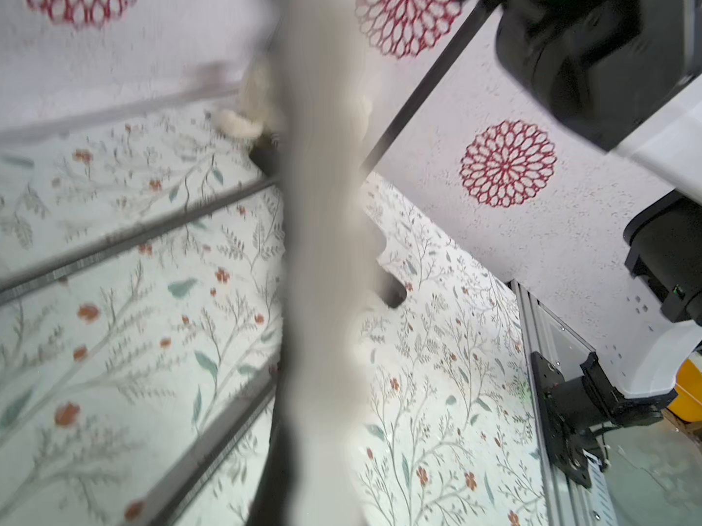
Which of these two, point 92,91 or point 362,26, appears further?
point 362,26

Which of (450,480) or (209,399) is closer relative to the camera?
(209,399)

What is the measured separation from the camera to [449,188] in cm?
79.4

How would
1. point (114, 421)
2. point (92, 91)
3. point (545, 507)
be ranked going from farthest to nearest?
point (545, 507) > point (92, 91) > point (114, 421)

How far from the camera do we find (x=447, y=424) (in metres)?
0.402

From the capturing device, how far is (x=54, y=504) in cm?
18.1

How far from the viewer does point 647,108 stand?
154 mm

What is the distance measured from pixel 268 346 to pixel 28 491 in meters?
0.186

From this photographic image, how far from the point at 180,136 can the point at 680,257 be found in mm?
559

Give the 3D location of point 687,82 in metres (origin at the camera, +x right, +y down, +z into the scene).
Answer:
(0.132, -0.067, 0.145)

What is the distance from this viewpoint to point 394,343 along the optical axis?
1.392 ft

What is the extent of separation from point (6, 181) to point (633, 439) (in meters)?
0.954

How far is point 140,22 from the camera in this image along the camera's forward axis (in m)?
0.353

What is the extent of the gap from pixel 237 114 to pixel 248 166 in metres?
0.119

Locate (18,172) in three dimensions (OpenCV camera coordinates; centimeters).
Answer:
(-31.0, -8.0, 26.8)

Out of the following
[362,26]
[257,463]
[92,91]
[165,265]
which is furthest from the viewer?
[362,26]

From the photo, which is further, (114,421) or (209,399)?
(209,399)

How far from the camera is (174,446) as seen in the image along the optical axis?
0.231 m

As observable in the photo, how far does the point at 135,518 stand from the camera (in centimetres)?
19.9

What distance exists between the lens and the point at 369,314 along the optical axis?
0.427 meters

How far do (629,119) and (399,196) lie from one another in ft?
1.730

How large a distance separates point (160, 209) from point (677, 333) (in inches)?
22.81

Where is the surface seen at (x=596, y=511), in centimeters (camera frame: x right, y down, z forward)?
(31.8, 30.5, 48.4)
